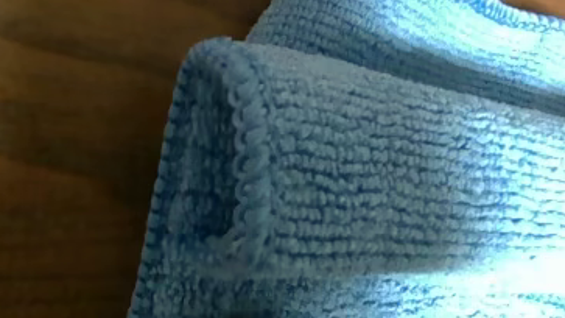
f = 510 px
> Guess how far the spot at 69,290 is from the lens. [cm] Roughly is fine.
8 cm
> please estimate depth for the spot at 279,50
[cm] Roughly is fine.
8 cm
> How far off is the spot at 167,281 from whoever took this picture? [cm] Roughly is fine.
8 cm
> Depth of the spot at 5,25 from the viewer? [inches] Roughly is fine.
3 in
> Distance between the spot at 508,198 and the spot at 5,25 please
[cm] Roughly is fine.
9 cm
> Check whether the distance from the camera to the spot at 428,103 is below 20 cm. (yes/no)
yes
